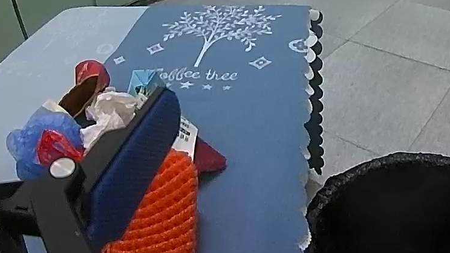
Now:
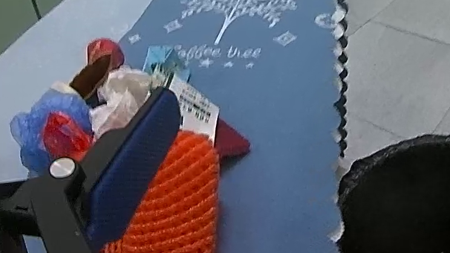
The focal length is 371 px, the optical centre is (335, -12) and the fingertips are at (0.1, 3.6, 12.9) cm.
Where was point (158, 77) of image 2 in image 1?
[142, 99]
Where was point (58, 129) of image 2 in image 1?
[52, 145]
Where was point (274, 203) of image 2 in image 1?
[247, 214]
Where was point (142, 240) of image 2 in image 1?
[129, 245]
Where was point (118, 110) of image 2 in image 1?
[107, 129]
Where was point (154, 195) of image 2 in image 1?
[141, 204]
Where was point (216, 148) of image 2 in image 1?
[195, 164]
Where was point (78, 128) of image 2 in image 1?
[70, 145]
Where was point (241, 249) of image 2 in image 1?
out of view
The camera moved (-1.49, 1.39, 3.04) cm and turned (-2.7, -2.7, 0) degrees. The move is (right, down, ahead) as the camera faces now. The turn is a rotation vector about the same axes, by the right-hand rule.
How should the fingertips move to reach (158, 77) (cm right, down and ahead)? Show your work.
Match in image 1: (142, 99)
Lens distortion: too large to triangulate
Depth ≈ 29.1 cm
Right of the camera ≈ -15.5 cm
Down from the camera ≈ 7.8 cm
From the fingertips = (right, down, depth) − fingertips = (-15.5, 7.8, 29.1) − (0.1, 3.6, 12.9) = (-15.6, 4.2, 16.2) cm
If I closed now, would that point be between the fingertips? no
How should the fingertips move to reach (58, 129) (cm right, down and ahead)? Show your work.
Match in image 1: (52, 145)
Lens distortion: too large to triangulate
Depth ≈ 23.0 cm
Right of the camera ≈ -23.3 cm
Down from the camera ≈ 11.9 cm
From the fingertips = (right, down, depth) − fingertips = (-23.3, 11.9, 23.0) − (0.1, 3.6, 12.9) = (-23.4, 8.3, 10.1) cm
If I closed now, would that point be between the fingertips? no
